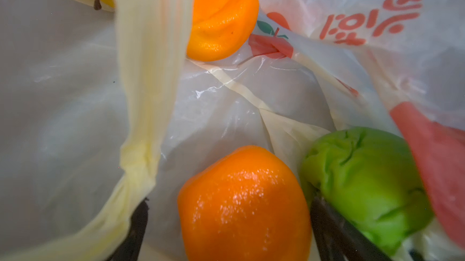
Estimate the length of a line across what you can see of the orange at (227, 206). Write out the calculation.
Actual span ≈ 6.7 cm
Edges: (178, 206), (307, 206)
Span in the image = 307 - 178 = 129 px
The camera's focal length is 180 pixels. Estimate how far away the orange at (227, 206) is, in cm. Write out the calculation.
Distance = focal length * actual span / span in the image = 180 * 6.7 / 129 = 9.3 cm
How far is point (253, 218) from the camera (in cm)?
8.7
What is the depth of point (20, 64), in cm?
15.0
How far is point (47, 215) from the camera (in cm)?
12.4
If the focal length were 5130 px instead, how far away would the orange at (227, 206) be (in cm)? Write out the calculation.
Distance = focal length * actual span / span in the image = 5130 * 6.7 / 129 = 266.4 cm
